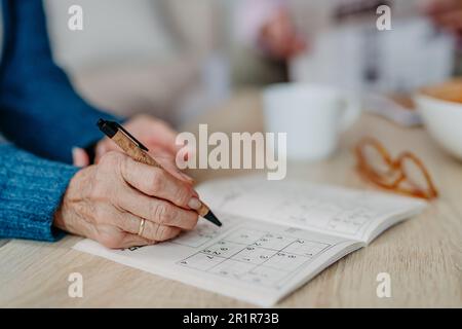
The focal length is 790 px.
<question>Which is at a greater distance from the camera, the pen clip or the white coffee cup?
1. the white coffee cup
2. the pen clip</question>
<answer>1</answer>
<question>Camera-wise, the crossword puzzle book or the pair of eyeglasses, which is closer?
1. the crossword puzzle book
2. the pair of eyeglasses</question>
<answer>1</answer>
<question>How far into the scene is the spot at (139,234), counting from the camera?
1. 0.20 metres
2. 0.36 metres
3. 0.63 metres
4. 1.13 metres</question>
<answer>3</answer>
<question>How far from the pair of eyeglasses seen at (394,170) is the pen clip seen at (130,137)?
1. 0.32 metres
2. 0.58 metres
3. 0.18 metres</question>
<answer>1</answer>
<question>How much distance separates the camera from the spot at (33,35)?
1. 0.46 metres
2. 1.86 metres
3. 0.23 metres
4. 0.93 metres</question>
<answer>4</answer>
